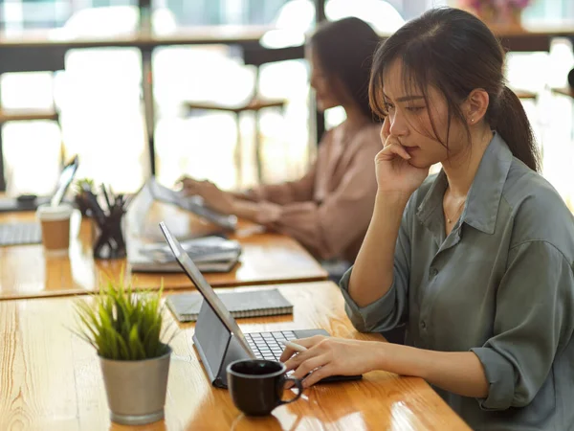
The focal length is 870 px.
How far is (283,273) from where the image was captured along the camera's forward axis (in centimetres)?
202

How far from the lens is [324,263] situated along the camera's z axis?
9.54ft

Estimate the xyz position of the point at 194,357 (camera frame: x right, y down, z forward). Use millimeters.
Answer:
(-152, 233, 1425)

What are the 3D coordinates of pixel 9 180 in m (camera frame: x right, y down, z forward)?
(-1.87, -0.23, 5.83)

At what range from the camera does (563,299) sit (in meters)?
1.34

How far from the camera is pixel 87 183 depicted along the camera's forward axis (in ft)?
7.75

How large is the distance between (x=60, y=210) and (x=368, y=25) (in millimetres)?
1096

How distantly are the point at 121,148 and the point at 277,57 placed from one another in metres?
1.99

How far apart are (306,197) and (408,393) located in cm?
181

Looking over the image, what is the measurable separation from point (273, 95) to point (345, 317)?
570 cm

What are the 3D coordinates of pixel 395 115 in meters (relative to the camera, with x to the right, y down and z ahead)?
(0.19, -0.17, 1.49)

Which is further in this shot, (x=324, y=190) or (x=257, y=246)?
(x=324, y=190)

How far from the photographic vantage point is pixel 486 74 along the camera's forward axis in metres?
1.45

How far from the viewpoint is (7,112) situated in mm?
5426

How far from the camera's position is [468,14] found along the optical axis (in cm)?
149

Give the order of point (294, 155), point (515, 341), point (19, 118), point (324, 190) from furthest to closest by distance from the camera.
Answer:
point (294, 155) > point (19, 118) > point (324, 190) > point (515, 341)

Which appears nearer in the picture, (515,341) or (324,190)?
(515,341)

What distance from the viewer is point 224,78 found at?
7145 millimetres

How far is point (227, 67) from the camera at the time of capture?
23.2 feet

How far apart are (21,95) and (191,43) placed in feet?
8.50

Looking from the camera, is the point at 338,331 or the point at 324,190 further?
the point at 324,190

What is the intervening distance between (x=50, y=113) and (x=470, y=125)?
4.27m

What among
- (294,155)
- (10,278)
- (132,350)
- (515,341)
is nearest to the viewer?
(132,350)
